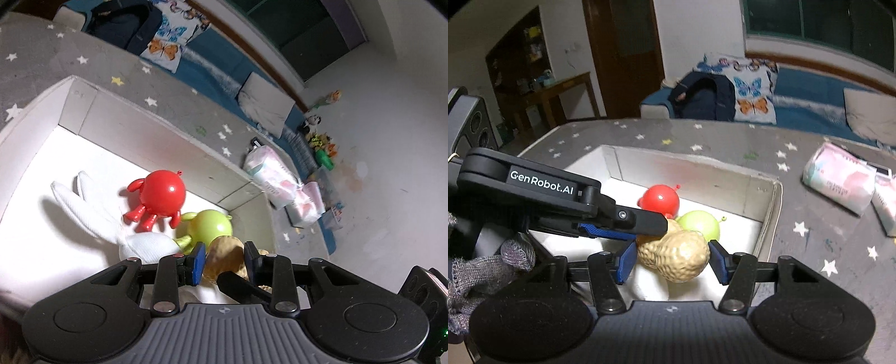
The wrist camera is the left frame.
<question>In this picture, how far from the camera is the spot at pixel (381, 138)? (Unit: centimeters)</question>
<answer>Approximately 173.3 cm</answer>
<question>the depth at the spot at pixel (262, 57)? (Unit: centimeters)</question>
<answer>Approximately 198.2 cm</answer>
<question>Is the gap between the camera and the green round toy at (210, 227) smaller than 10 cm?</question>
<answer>No</answer>
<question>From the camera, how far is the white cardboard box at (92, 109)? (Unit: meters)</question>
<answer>Approximately 0.165 m</answer>
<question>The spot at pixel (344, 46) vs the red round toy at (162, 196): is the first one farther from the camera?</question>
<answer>Yes</answer>
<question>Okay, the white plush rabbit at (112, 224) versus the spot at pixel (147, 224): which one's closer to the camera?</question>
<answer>The white plush rabbit at (112, 224)</answer>
